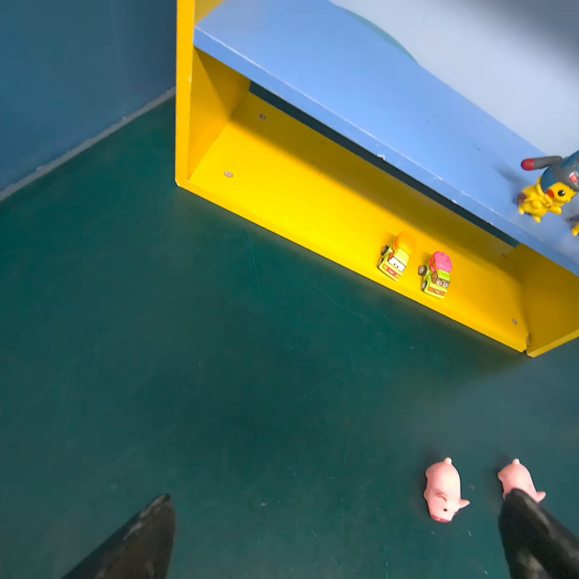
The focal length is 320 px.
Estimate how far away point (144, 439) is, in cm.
23.3
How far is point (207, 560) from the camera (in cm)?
21.8
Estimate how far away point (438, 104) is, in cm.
34.4
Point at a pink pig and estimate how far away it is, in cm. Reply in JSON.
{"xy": [442, 491], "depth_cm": 28.7}
